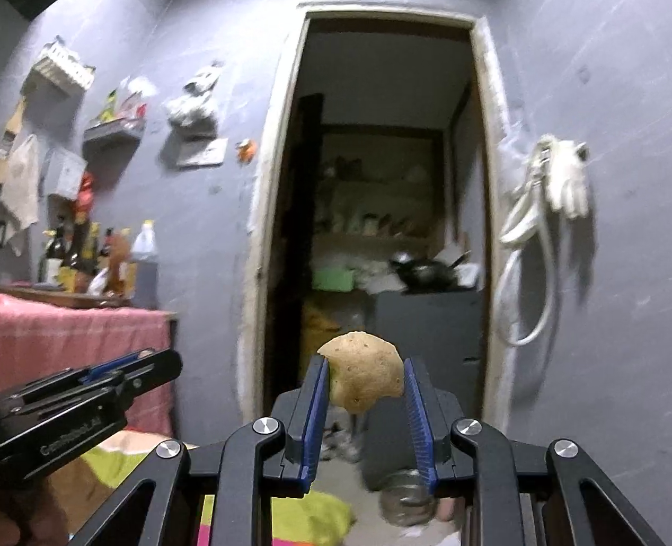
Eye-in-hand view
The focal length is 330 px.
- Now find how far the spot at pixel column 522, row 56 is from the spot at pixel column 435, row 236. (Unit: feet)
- 4.5 feet
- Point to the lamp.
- Not visible
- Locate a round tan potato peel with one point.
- column 363, row 370
